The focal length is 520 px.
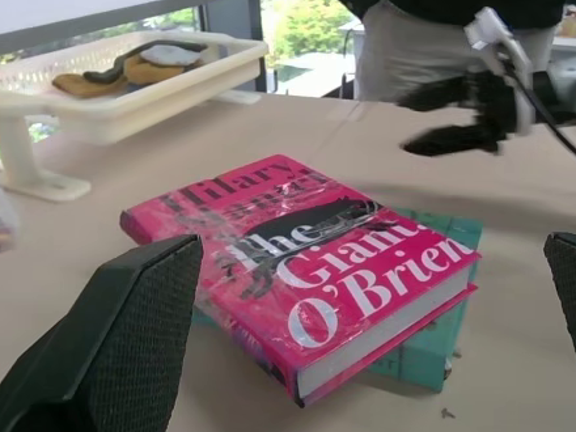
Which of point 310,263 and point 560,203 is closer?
point 310,263

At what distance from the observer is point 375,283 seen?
1.016 ft

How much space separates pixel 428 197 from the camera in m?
0.52

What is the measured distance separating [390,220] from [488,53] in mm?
175

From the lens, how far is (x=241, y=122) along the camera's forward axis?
2.499 feet

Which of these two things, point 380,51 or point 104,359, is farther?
point 380,51

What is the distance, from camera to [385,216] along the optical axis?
0.38 m

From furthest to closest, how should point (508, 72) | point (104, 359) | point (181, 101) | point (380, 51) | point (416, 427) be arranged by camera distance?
point (380, 51) > point (181, 101) > point (508, 72) > point (416, 427) > point (104, 359)

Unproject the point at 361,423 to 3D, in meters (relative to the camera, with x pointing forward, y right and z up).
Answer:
(0.293, 0.042, -0.119)

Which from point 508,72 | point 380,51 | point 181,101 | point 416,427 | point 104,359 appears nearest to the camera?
point 104,359

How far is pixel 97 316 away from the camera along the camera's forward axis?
6.9cm

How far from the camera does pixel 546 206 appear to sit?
49.4 cm

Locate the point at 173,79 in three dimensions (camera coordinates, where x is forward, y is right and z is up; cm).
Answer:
(61.0, -13.1, 15.7)

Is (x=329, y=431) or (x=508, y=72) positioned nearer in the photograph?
(x=329, y=431)

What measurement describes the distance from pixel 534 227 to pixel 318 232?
0.22m

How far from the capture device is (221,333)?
1.214ft

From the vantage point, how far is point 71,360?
62 millimetres

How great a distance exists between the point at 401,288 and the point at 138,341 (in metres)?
0.25

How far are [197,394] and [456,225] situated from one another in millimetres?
236

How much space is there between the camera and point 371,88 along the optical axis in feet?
3.19

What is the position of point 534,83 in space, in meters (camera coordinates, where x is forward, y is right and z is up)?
(0.420, 0.206, 0.111)

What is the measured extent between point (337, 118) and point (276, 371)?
1.872 ft

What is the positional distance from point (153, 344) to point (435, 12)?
93.6 cm
